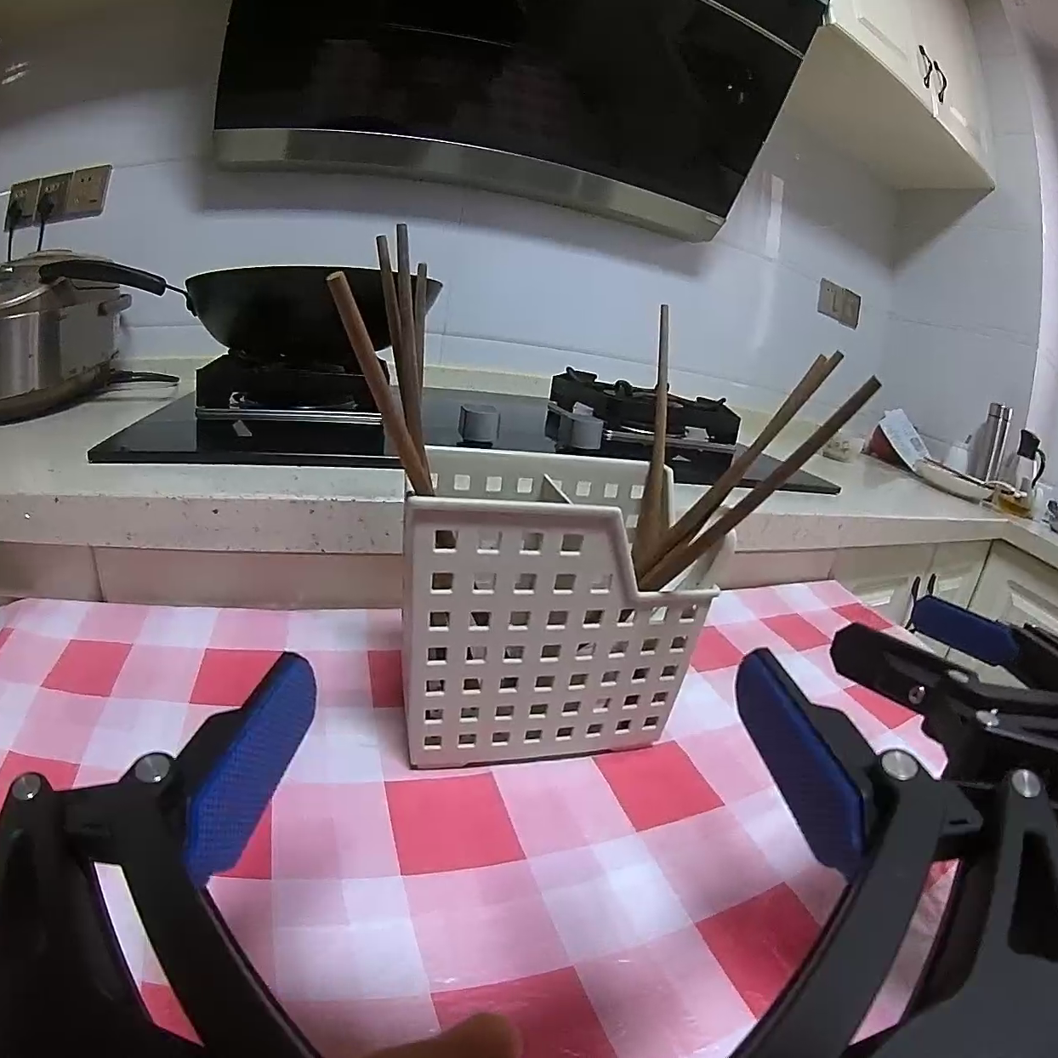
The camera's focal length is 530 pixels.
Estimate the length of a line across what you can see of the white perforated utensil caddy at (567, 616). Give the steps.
Physical size ~ 16.1 cm
Endpoints: (566, 753), (569, 455)
Size in pixels = sqrt((569 - 566)**2 + (753 - 455)**2) = 298 px
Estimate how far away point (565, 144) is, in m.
0.69
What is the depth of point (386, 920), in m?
0.16
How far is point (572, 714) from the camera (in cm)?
24.9
